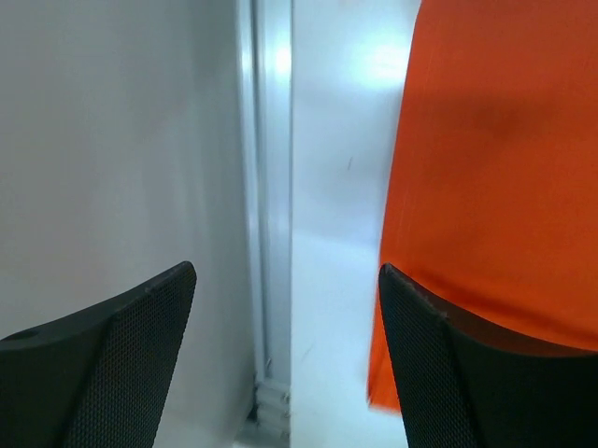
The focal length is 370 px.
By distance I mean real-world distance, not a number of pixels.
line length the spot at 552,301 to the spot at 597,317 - 2.5 centimetres.
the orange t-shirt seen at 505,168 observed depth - 20.1 centimetres.
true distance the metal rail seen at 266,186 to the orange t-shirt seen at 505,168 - 16.2 centimetres.
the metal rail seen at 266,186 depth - 28.4 centimetres.
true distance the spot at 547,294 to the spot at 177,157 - 24.4 centimetres.
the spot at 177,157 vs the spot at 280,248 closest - The spot at 177,157.
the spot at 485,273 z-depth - 22.8 centimetres.
